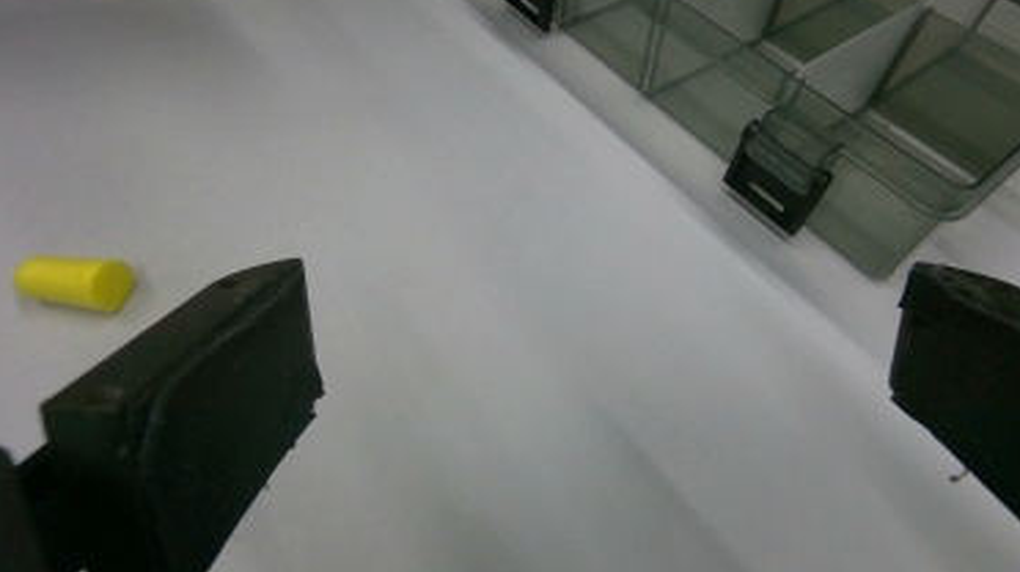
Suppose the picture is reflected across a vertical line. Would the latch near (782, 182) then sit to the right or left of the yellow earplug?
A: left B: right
A
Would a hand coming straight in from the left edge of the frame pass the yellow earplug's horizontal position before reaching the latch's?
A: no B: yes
B
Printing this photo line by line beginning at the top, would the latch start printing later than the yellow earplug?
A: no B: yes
A
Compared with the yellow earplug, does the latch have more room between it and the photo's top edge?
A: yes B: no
B
